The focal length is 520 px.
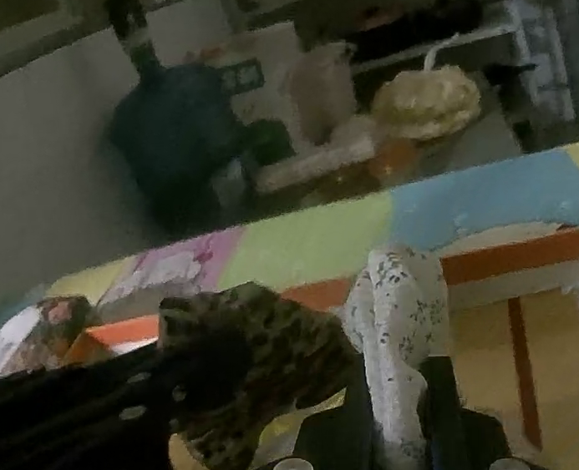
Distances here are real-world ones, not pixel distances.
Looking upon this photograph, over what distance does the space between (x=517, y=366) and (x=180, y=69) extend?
3.188 ft

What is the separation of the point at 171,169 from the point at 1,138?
1.237 ft

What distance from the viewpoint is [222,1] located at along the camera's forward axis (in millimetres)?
1776

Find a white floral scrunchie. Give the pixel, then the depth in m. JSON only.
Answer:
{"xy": [403, 323], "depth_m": 0.113}

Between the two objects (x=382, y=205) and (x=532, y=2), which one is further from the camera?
(x=532, y=2)

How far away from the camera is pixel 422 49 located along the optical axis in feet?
5.675

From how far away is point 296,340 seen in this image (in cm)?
19.5

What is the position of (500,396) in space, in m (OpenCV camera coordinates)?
(0.079, 0.063, 0.181)

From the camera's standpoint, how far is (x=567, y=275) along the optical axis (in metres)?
0.202

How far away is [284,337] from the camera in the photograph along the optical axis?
0.191 meters

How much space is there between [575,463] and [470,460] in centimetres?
9.6

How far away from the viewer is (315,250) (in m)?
0.348

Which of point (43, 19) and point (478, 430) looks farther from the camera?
point (43, 19)

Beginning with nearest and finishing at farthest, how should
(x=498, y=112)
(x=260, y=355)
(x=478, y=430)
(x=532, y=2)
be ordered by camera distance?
(x=478, y=430) < (x=260, y=355) < (x=498, y=112) < (x=532, y=2)

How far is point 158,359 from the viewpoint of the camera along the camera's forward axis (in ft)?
0.498

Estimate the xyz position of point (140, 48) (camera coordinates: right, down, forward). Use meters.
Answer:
(-0.319, -0.375, 0.982)

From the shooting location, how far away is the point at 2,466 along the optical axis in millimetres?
87

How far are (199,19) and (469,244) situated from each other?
1565 mm
